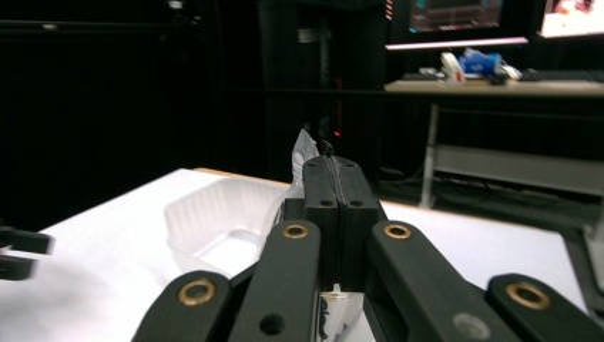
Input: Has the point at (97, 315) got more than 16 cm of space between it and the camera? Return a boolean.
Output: true
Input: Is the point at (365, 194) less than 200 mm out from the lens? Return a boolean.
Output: true
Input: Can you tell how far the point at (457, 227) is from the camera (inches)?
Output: 18.6 in
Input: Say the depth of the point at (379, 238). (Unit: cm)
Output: 7.0 cm
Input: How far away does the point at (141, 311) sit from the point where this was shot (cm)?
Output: 36.6 cm
